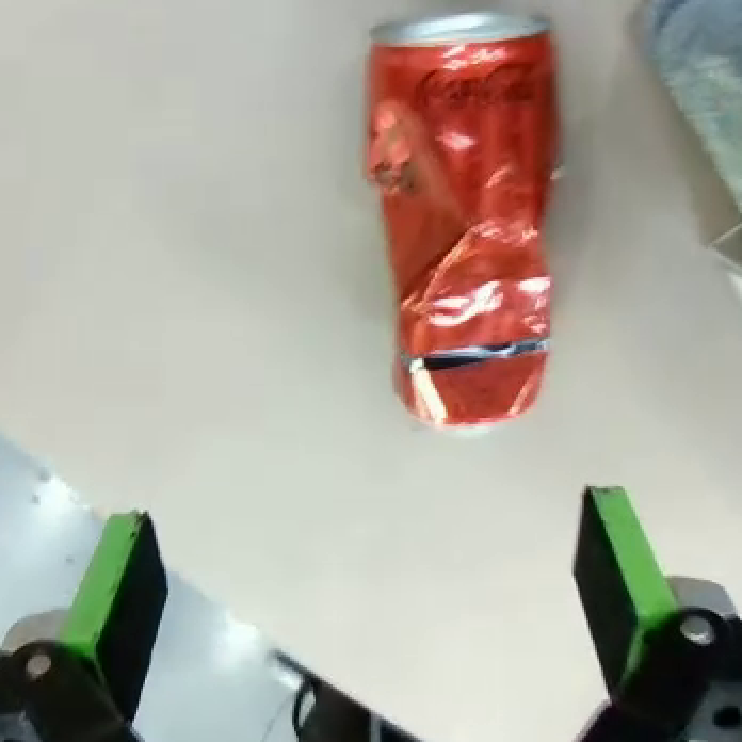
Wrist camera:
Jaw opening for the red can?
1.8 in
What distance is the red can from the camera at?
7.8 in
